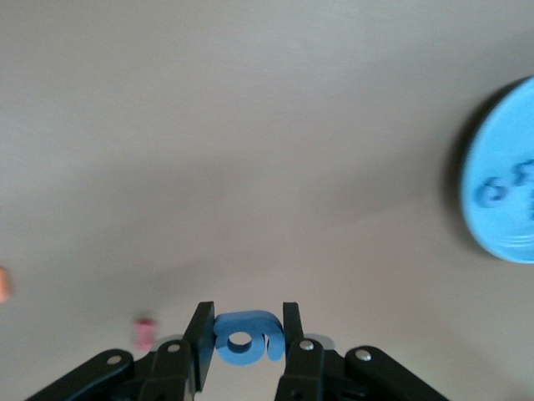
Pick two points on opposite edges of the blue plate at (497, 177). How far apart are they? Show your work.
Actual span ≈ 15.3 cm
Edge pixels: (497, 104), (497, 256)
Span in the image = 256 - 104 = 152 px
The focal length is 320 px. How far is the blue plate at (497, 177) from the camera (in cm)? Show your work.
Depth = focal length · actual span / span in the image = 320 · 15.3 / 152 = 32.2 cm
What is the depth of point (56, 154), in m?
0.27
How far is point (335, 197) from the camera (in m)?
0.32
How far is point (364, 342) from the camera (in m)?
0.37
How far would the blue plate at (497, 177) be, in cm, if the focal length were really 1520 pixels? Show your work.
Depth = focal length · actual span / span in the image = 1520 · 15.3 / 152 = 153.0 cm
